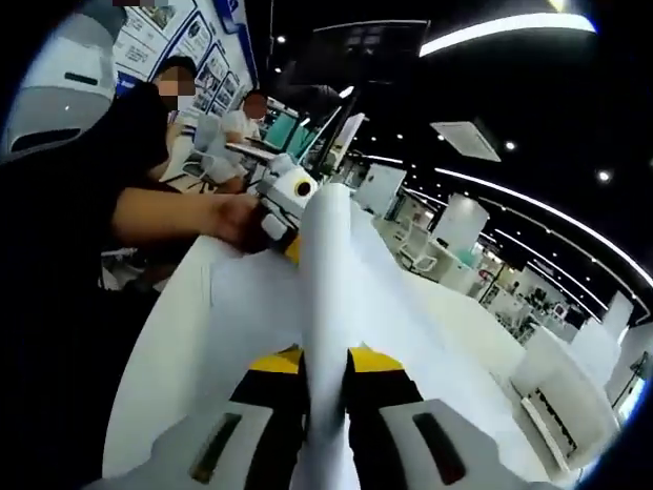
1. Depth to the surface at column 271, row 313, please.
24.2 centimetres from the camera.
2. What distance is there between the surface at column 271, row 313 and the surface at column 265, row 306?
1.3 centimetres or so.
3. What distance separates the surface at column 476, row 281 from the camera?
316.9 centimetres.
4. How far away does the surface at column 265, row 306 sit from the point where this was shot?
Estimated at 24.8 centimetres.
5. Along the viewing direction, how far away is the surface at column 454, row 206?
Maybe 508.1 centimetres.
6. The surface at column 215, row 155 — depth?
The surface at column 215, row 155 sits about 169.3 centimetres away.
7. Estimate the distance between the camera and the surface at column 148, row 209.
Somewhere near 26.9 centimetres.
